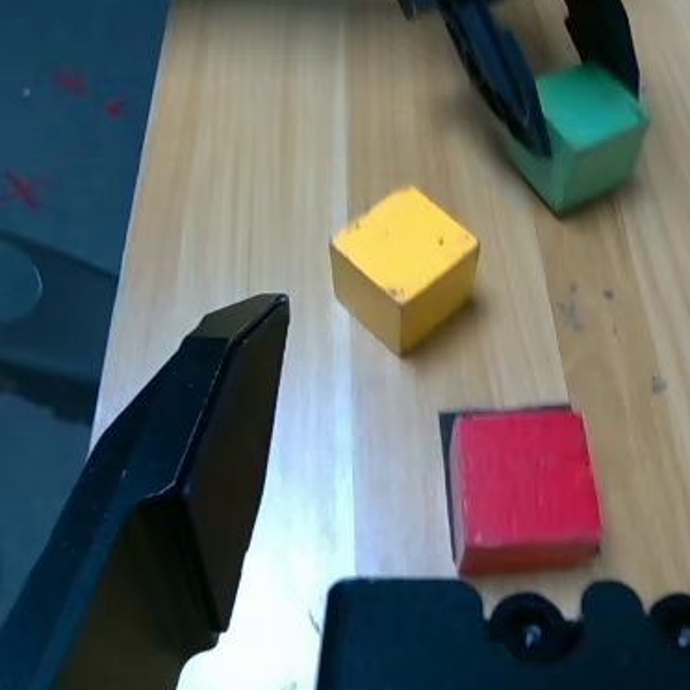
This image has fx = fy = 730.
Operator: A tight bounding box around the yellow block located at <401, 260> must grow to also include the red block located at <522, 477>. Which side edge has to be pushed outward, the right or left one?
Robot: right
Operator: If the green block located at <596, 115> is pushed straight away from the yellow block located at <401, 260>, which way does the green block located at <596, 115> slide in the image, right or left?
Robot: right
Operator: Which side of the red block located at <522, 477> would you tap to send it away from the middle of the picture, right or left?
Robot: left
